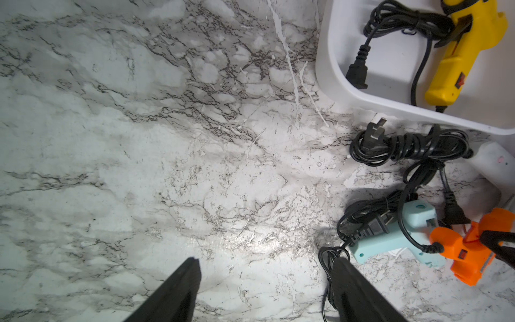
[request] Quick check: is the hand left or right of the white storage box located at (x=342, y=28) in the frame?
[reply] left
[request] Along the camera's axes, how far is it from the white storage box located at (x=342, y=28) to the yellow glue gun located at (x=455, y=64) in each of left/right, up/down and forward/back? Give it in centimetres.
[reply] 11.9 right, 4.7 down, 1.5 back
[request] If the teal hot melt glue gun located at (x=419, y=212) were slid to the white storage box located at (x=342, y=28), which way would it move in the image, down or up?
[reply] up
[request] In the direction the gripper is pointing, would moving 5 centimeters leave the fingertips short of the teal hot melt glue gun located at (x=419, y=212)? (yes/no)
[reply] Yes.
